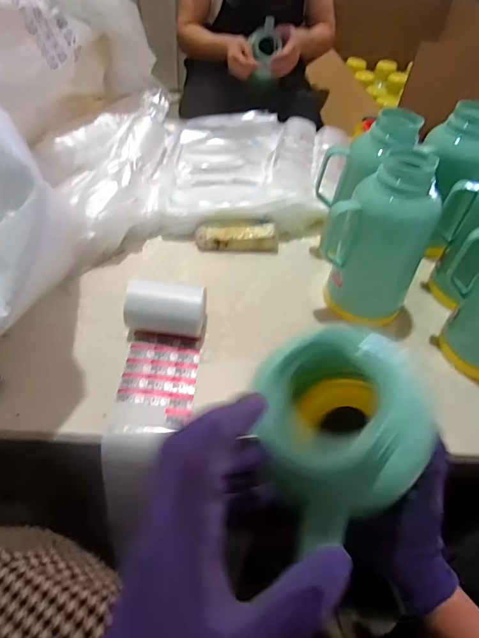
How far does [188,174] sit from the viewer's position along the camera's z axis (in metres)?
0.919

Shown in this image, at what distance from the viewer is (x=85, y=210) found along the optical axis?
0.728m

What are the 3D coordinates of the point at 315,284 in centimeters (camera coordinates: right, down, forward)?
(13.7, -6.1, 78.5)

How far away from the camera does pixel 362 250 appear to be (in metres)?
0.658

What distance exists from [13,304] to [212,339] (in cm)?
30.7

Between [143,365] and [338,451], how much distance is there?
448 millimetres

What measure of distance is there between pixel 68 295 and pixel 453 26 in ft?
5.596

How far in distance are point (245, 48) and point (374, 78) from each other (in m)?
0.586

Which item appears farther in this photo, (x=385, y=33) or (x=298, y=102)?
(x=385, y=33)

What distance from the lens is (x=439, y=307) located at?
2.507 ft

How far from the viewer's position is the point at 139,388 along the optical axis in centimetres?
60.8

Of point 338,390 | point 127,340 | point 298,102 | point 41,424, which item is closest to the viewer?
point 338,390

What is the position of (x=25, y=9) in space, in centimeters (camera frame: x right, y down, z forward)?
(-32.9, -47.7, 67.4)

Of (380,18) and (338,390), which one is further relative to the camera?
(380,18)

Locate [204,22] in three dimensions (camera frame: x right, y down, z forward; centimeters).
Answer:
(-10.3, -88.1, 129.9)

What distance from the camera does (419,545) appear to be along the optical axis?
1.308ft

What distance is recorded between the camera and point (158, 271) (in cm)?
79.8

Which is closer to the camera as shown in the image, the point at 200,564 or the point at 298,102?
the point at 200,564

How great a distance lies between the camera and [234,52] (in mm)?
1158

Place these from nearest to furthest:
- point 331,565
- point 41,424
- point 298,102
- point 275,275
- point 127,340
1. point 331,565
2. point 41,424
3. point 127,340
4. point 275,275
5. point 298,102

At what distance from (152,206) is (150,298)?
0.263 meters

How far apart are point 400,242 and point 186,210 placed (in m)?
0.396

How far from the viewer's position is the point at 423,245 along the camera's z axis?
2.115 feet
